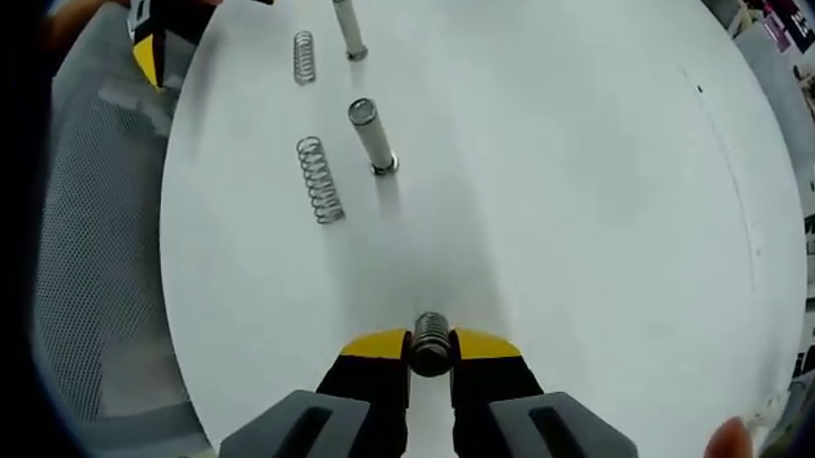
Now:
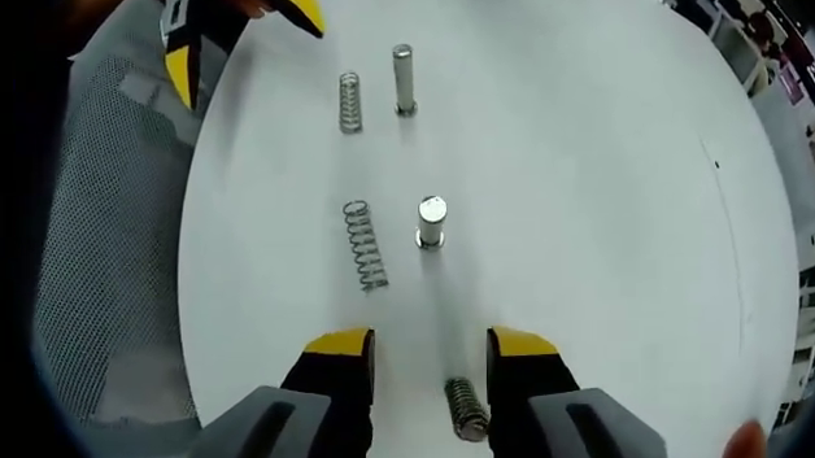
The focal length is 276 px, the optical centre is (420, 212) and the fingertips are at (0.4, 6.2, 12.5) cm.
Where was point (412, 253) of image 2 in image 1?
[367, 183]
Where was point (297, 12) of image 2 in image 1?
out of view
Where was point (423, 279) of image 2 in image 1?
[380, 207]
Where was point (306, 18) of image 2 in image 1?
out of view
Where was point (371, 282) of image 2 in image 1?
[327, 216]
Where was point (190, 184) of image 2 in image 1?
[166, 169]
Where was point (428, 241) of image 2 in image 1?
[381, 167]
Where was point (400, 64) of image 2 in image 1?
[341, 8]
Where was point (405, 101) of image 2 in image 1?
[354, 47]
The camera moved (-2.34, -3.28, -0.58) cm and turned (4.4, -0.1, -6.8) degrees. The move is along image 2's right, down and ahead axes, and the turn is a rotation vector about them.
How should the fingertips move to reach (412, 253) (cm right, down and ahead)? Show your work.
In image 1: (367, 183)
Lens distortion: small
With the camera's turn undone = (367, 183) rotated by (-4.4, 0.1, 6.8) degrees = (370, 198)
Shift in y = 198 - 253 = -55 px
Pixels from centre = 198 - 212 = -14 px
Depth = (focal length * move down - pixels from centre * move ahead) / shift = (276 * (-3.28) - (-14) * (-0.58)) / (-55) = (-905.28 - 8.12) / (-55) = -913.4 / (-55) = 16.6 cm
Right of the camera = (x - centre x) * depth / focal length = (412 - 420) * 16.6 / 276 = -0.5 cm
Down from the camera = (y - centre y) * depth / focal length = (253 - 212) * 16.6 / 276 = 2.5 cm
Offset = (right, down, depth) - fingertips = (-0.5, 2.5, 16.6) - (0.4, 6.2, 12.5) = (-0.9, -3.7, 4.1) cm
If I closed now, would that point be between the fingertips? no
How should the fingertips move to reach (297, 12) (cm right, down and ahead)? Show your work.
In image 1: out of view, so can't triangulate
Estimated depth: about 16.8 cm
Right of the camera: about -10.2 cm
Down from the camera: about -16.7 cm
Offset = (right, down, depth) - fingertips = (-10.2, -16.7, 16.8) - (0.4, 6.2, 12.5) = (-10.6, -22.9, 4.3) cm
If I closed now, would that point be between the fingertips? no
